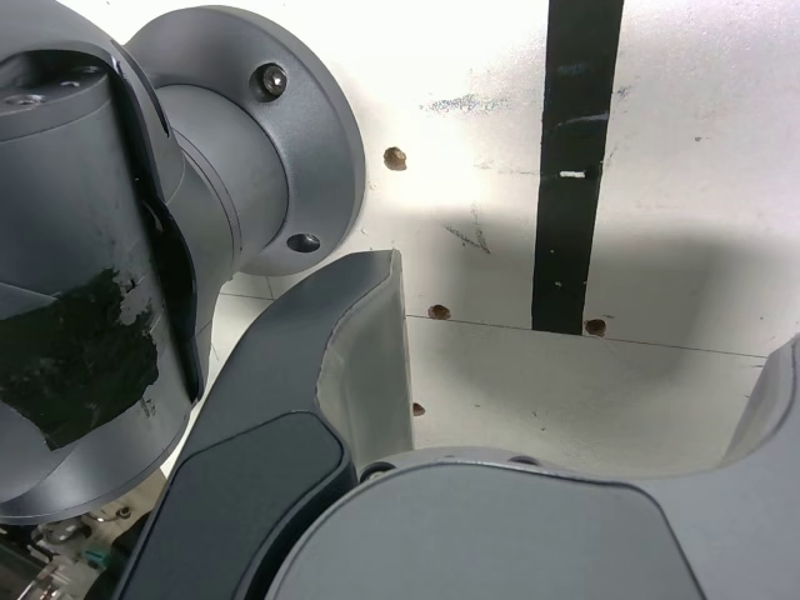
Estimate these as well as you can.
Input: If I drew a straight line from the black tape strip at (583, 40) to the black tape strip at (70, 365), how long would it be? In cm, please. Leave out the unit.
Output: 15.8
